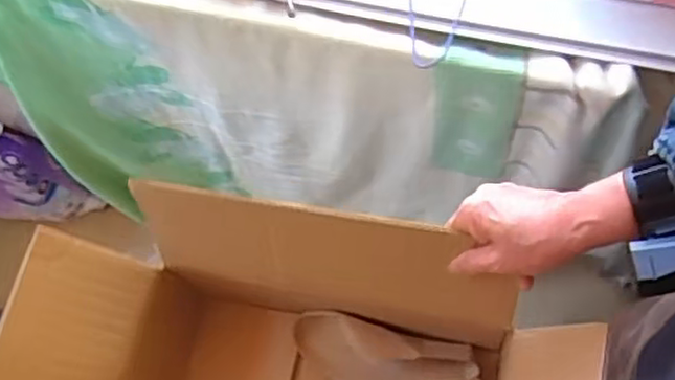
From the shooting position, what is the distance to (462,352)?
0.75 m

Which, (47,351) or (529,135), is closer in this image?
(47,351)

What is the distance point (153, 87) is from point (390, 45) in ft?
1.19

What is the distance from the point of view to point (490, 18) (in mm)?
699

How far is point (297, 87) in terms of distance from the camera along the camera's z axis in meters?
0.83

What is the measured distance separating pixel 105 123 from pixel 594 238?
73.2cm

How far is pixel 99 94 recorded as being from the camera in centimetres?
95.1

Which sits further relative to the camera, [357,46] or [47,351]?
[357,46]

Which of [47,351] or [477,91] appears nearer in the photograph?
[47,351]

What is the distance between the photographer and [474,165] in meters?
0.90

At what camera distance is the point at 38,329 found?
0.65m

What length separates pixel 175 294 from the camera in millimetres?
753

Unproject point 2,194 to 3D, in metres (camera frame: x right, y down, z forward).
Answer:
(-0.680, 0.008, 1.501)

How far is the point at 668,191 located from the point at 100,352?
1.667 ft

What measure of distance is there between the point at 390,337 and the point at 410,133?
25.9cm

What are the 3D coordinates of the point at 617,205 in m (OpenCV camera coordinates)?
(0.192, 0.011, 0.485)

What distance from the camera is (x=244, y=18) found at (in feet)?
2.43

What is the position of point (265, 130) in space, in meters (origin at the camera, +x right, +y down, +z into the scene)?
(-0.094, -0.079, 0.954)

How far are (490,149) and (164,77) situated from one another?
41.3cm

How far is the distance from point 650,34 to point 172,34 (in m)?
0.49

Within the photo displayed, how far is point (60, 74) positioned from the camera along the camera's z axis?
917mm
